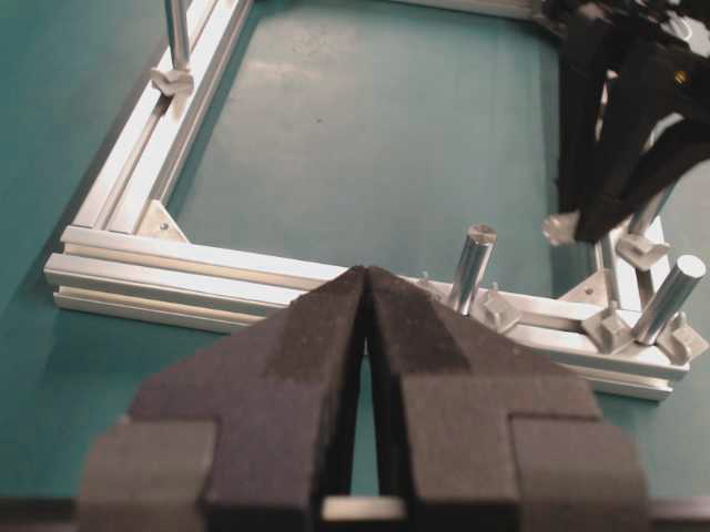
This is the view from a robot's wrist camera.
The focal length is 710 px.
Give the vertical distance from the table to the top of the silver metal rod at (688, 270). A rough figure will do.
~78mm
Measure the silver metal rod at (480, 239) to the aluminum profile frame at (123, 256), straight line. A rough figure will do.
~171mm
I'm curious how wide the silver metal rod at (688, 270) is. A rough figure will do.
~12mm
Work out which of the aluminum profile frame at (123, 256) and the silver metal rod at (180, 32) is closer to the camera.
The aluminum profile frame
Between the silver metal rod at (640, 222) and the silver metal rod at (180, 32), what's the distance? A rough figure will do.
~282mm
